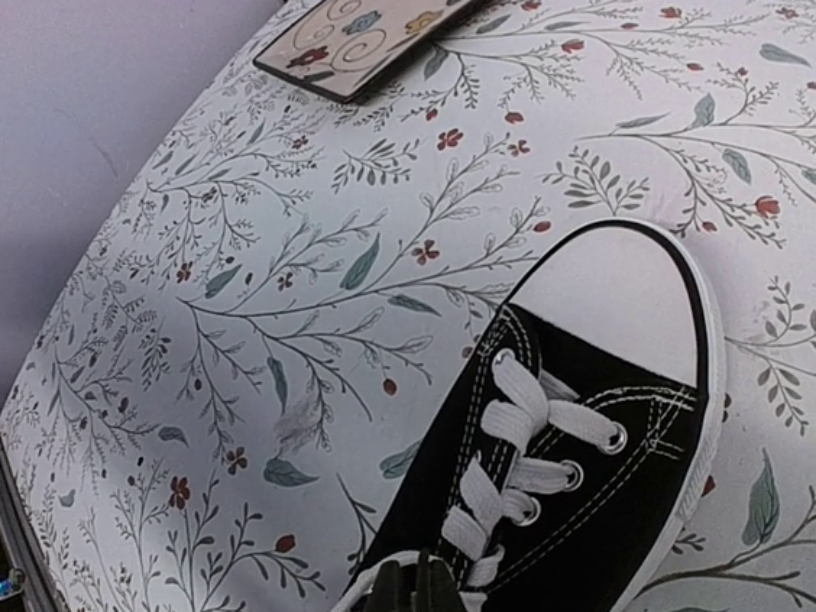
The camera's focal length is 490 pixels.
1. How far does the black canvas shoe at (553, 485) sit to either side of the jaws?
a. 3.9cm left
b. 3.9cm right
b.
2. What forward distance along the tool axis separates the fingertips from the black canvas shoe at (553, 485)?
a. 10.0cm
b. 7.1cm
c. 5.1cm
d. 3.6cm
d.
